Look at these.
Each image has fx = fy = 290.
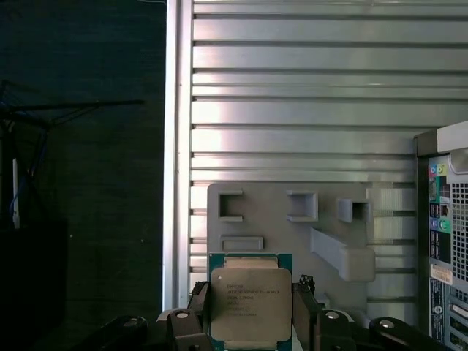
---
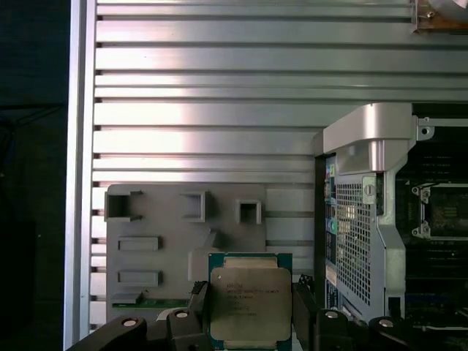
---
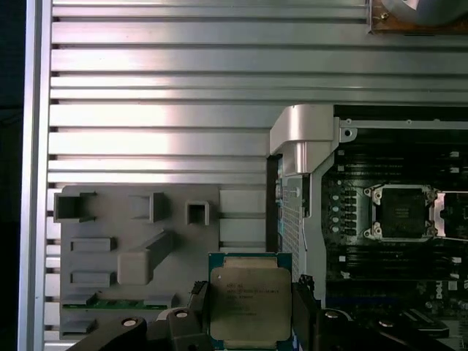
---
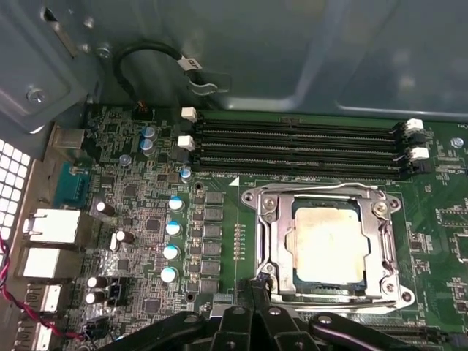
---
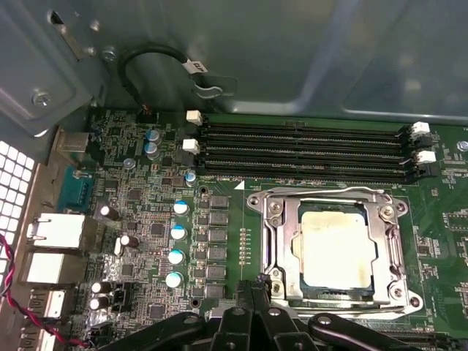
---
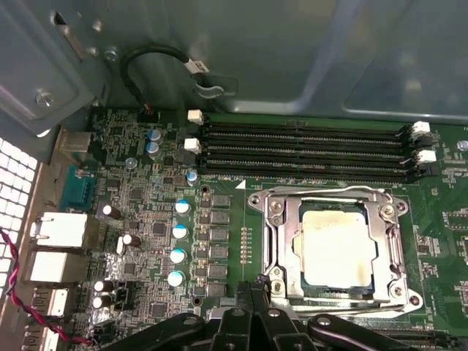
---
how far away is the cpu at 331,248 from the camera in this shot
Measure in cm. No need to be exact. Depth: 17 cm.
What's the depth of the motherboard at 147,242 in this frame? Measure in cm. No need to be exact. The depth is 18 cm.
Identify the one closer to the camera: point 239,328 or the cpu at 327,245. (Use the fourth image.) Point 239,328 is nearer the lens.
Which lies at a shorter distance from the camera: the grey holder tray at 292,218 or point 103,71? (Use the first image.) The grey holder tray at 292,218 is nearer.
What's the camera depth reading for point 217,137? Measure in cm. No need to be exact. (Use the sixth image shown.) About 20 cm.
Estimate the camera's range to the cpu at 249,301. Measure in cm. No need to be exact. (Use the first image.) Its depth is about 15 cm.
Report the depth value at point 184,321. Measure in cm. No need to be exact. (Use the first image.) Close to 11 cm.
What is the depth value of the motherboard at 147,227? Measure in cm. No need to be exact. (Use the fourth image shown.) That's 18 cm.
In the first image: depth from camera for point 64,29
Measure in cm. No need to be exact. 129 cm from the camera.
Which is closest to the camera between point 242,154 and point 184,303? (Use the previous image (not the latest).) Looks like point 184,303.
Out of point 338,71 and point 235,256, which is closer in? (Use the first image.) Point 235,256, it seems.
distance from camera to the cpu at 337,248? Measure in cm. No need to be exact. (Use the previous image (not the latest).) Looks like 17 cm.
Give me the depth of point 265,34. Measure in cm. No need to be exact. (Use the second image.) Its depth is about 41 cm.
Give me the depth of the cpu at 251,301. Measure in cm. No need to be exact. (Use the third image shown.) Maybe 15 cm.
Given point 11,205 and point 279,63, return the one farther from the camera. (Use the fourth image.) Point 279,63 is further away.
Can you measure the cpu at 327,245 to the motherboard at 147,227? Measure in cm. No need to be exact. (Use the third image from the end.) 11 cm or so.
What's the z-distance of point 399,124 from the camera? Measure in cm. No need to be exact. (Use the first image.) That's 40 cm.
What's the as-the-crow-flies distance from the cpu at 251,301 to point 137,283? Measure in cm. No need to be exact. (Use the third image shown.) About 14 cm, straight-line.
